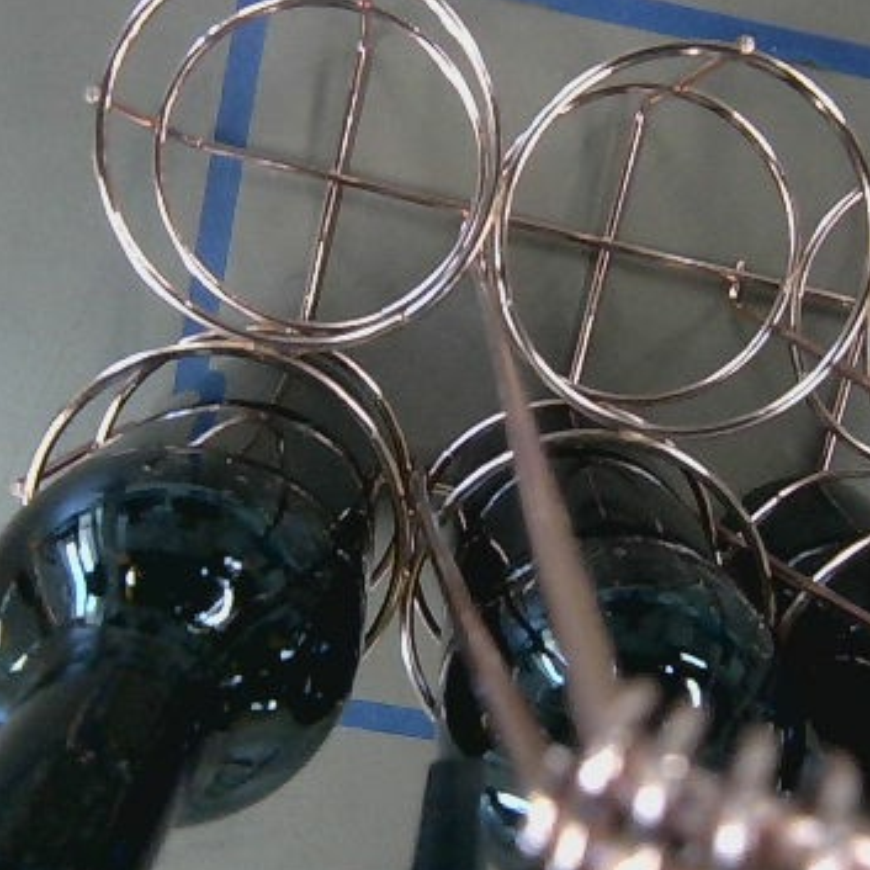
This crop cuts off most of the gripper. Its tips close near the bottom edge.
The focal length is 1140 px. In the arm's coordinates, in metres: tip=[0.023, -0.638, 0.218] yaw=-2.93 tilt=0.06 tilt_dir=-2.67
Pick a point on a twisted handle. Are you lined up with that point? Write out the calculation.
Twisted handle: at (821, 866)
Spot straight below the gripper: (589, 820)
Error right in the image ≈ 0.024 m
Error up in the image ≈ 0.007 m (as if seen from straight overhead; perspective puts the point's pixel below the landing spot)
Image right, in the arm's axes = (cos(yaw), sin(yaw)) = (cos(-2.93), sin(-2.93)) = (-0.978, -0.210)
Image up, in the arm's axes = (-sin(yaw), cos(yaw)) = (0.210, -0.978)
Move = error right · image right + error up · image up = 0.024 · (-0.978, -0.210) + 0.007 · (0.210, -0.978) = (-0.022, -0.012) m
Goal = tip + move = (0.023, -0.638) + (-0.022, -0.012) = (0.001, -0.650) m
Distance to move = √((-0.022)² + (-0.012)²) = 0.025 m
Lined up (within 0.02 m)? 0.025 ≥ 0.02, so no
